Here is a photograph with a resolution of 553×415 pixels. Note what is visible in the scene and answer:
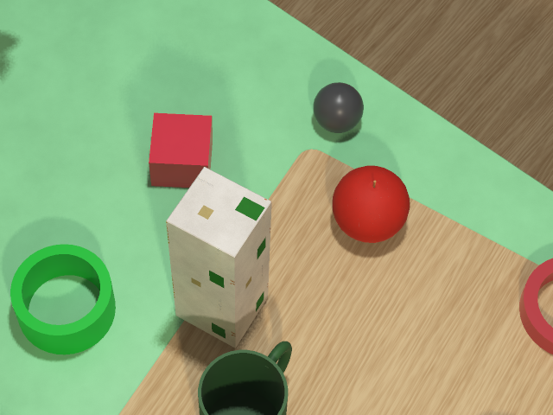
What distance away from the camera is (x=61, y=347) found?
130.1cm

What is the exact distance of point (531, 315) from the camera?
1.321 metres

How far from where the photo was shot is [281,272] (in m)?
1.363

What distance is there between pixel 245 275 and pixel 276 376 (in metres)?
0.097

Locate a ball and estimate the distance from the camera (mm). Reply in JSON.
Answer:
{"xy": [338, 107], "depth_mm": 1403}

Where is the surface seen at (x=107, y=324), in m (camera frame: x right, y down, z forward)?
(-0.167, 0.115, 1.317)

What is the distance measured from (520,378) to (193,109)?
453mm

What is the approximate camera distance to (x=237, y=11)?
1.521 meters

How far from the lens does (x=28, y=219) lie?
1387 mm

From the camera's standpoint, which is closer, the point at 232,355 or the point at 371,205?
the point at 232,355

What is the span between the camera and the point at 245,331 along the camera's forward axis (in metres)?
1.329

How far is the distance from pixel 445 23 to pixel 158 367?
1.322m

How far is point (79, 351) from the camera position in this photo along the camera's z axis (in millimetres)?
1316

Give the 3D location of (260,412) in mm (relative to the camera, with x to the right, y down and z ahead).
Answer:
(-15, 198, 1287)

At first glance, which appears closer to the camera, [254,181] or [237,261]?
[237,261]

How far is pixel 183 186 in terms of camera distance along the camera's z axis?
1407mm

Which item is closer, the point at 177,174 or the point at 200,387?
the point at 200,387

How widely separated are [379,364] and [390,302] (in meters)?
0.069

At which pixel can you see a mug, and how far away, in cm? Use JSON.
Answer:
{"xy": [245, 383], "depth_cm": 127.7}
